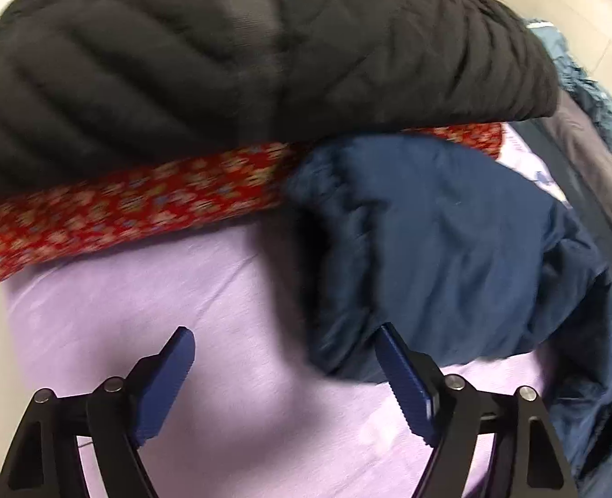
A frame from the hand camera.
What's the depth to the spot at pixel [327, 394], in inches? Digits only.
6.6
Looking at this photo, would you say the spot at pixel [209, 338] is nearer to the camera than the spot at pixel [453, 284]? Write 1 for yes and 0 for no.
0
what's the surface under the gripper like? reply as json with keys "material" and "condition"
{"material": "fabric", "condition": "slightly wrinkled"}
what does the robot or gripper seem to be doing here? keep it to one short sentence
it seems to be handling or sorting clothes and fabric, though the exact goal isn't clear.
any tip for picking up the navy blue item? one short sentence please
pinch a raised fold of it firmly and lift slowly so you don't drag the fabric underneath along.
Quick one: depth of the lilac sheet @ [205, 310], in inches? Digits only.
7.2
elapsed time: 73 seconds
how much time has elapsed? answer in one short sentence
73 seconds have elapsed.
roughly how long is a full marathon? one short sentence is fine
a marathon is about 42.2 kilometres long.
